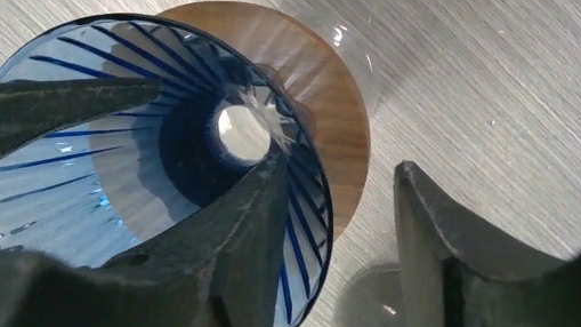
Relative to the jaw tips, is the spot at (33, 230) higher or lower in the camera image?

Lower

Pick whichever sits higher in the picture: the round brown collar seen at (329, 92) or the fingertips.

The round brown collar seen at (329, 92)

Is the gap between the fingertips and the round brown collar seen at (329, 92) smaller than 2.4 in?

Yes

